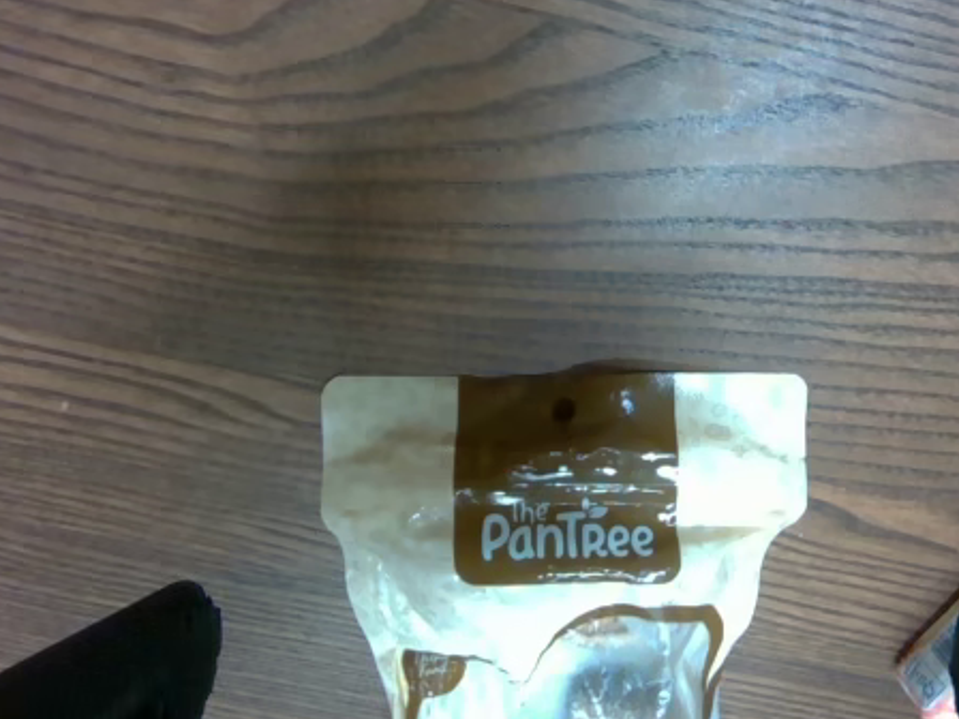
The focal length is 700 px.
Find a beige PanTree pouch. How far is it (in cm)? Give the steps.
Pixel: (559, 506)
Endpoints: (345, 565), (760, 565)
Size in pixels = 760 - 345 = 415 px
Real size ~ 13.8 cm
Depth = focal length * real size / size in pixels = 700 * 13.8 / 415 = 23.3 cm
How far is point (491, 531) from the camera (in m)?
0.215
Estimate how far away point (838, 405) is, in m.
0.229
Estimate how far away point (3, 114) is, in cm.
20.1
